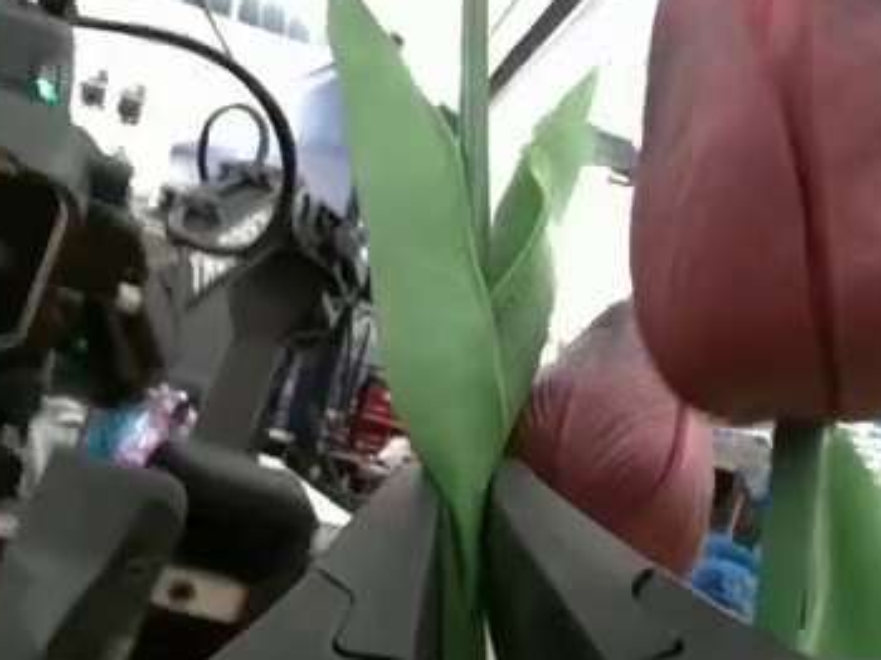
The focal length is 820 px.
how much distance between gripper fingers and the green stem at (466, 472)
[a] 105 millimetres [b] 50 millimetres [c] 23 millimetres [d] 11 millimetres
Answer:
[d]
